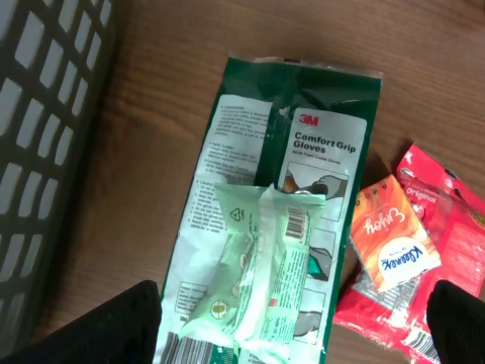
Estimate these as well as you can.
Which way should the gripper move sideways to get away from the light green packet, left or right? -> Right
Would the fingertips overshoot the level of the light green packet were the gripper moved 0.06 m forward along its axis? True or false? -> False
